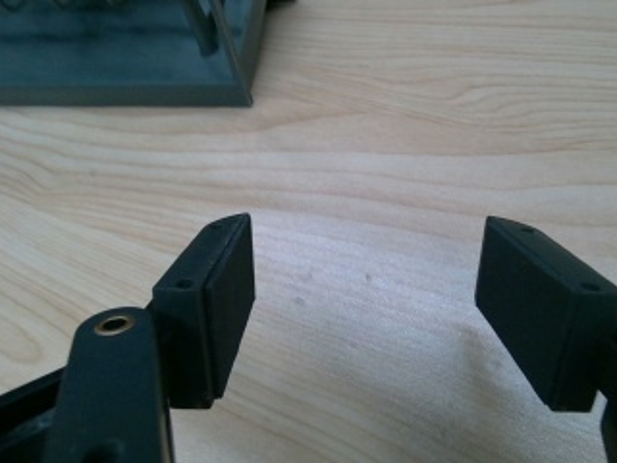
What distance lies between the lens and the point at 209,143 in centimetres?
18.2

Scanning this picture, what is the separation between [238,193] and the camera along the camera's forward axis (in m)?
0.163

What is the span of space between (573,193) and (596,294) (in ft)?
0.271

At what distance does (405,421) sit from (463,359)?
0.075 ft

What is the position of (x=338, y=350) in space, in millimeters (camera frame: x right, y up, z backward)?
(9, -34, -121)

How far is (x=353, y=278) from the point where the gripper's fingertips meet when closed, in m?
0.023

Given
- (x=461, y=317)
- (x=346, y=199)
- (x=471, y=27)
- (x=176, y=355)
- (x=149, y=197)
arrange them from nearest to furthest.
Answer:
(x=176, y=355), (x=461, y=317), (x=346, y=199), (x=149, y=197), (x=471, y=27)

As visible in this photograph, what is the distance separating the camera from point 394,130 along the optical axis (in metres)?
0.165

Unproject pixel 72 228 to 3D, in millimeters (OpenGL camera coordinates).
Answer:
(-93, 1, -170)

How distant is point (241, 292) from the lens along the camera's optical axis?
3.66 inches

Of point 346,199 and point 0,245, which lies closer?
point 346,199

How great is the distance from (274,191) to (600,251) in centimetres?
11.0

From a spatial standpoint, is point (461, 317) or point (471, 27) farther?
point (471, 27)

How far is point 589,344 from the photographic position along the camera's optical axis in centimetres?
6.8

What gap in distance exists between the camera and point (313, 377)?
0.389 feet

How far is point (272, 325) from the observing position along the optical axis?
0.425 ft

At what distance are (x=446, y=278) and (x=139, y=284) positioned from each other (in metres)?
0.103

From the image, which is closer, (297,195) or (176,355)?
(176,355)

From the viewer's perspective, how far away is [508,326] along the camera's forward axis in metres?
0.086

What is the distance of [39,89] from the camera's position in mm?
216

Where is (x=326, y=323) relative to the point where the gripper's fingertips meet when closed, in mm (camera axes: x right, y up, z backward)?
(-10, -21, -15)

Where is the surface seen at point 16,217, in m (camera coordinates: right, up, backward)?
(-0.121, 0.006, -0.181)

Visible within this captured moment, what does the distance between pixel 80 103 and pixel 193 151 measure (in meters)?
0.081

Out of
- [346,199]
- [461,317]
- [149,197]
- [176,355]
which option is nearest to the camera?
[176,355]

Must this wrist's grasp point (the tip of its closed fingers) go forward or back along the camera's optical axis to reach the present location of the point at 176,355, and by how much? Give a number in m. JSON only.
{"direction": "back", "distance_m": 0.039}

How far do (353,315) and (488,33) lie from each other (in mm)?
149

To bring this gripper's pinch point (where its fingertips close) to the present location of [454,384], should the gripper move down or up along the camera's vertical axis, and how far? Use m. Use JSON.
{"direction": "down", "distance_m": 0.034}
